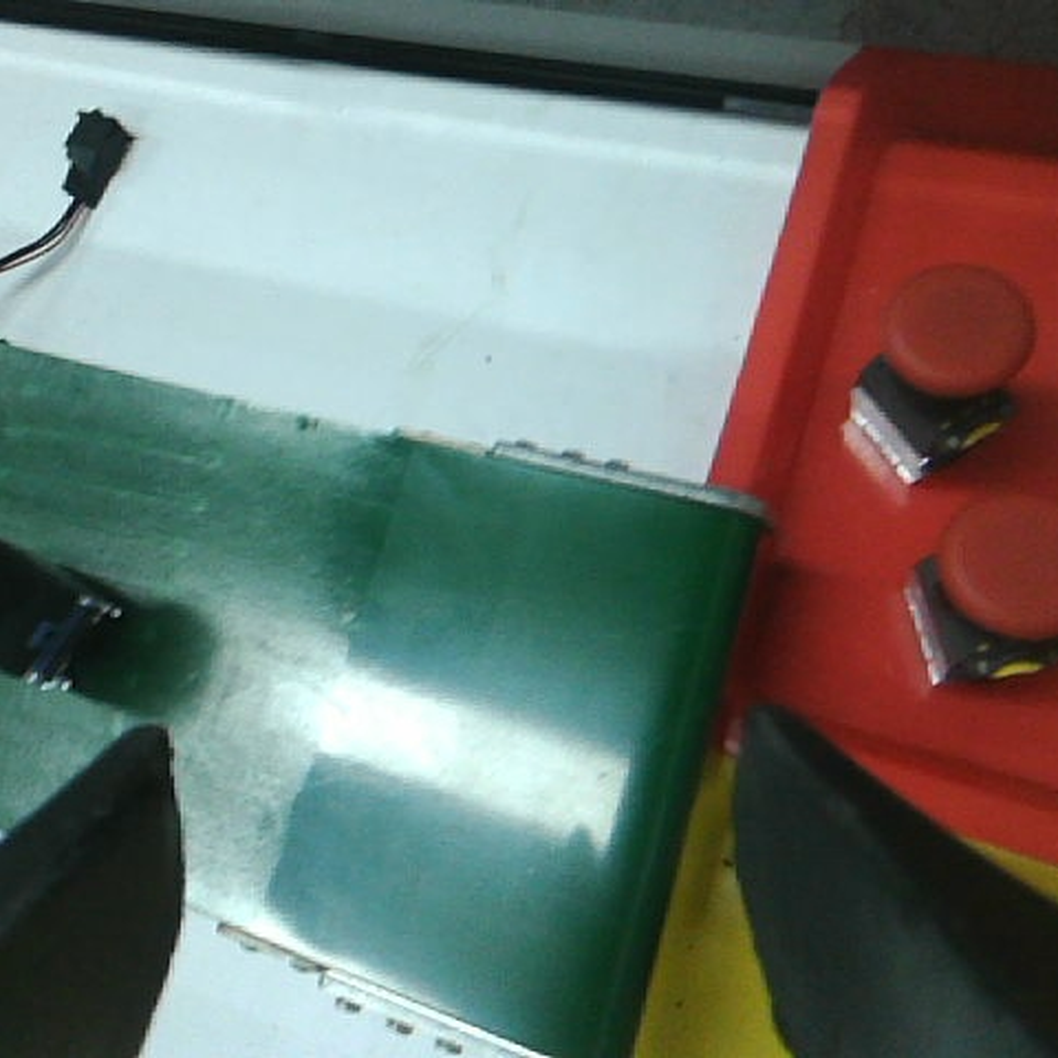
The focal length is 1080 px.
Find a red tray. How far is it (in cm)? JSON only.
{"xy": [1021, 170], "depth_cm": 37.7}
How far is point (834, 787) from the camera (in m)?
0.094
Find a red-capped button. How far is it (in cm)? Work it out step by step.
Pixel: (957, 318)
Edge pixels: (959, 265), (959, 395)
Size in pixels = 395 − 265 = 130 px
Real size ≈ 3.6 cm
Distance from the camera = focal length × real size ÷ size in pixels = 1080 × 3.6 ÷ 130 = 29.9 cm
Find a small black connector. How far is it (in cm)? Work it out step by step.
Pixel: (95, 148)
Edge pixels: (73, 194), (111, 117)
Size in pixels = √((111 − 73)² + (194 − 117)²) = 86 px
Real size ≈ 3.8 cm
Distance from the camera = focal length × real size ÷ size in pixels = 1080 × 3.8 ÷ 86 = 47.7 cm
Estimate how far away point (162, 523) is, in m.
0.335
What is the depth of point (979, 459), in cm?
35.1
